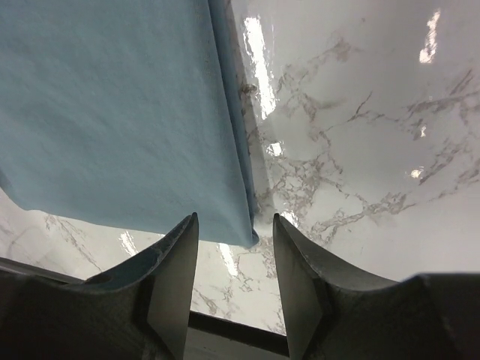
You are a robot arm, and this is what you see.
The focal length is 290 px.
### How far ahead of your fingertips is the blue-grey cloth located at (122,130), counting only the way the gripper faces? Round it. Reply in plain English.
6 centimetres more.

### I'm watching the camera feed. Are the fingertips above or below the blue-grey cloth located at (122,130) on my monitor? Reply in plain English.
In the frame, the fingertips are below the blue-grey cloth located at (122,130).

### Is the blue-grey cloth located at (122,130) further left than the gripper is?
Yes

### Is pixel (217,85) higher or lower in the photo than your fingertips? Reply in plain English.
Pixel (217,85) is higher in the photo.

